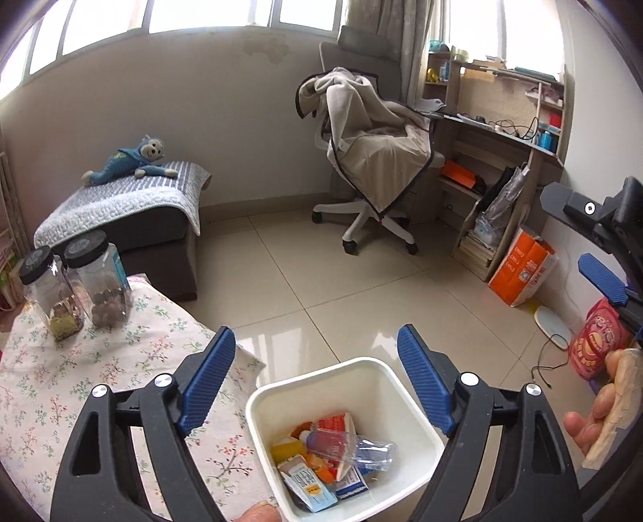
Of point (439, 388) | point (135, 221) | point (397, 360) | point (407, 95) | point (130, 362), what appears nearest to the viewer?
point (439, 388)

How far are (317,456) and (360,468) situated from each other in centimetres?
10.9

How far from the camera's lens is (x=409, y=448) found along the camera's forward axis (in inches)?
11.44

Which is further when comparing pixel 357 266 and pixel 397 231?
pixel 397 231

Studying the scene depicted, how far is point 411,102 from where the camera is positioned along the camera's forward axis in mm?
1099

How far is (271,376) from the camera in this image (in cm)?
59.2

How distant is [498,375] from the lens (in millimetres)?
603

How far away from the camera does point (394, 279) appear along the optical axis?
97.3cm

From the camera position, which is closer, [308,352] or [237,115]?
[308,352]

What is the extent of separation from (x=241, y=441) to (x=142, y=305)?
1.051ft

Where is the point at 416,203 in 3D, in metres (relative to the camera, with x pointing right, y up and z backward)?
(0.593, 0.373, -1.361)

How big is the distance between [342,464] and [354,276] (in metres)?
0.71

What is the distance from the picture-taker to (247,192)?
49.23 inches

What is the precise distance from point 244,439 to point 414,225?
1.44 metres

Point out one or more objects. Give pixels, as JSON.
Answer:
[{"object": "white bin", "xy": [414, 406]}, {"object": "bench", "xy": [80, 386]}]

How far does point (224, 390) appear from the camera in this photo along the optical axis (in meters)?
0.30

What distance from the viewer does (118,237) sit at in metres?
0.51

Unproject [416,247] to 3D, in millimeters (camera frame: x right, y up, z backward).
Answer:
(483, 92, -1132)
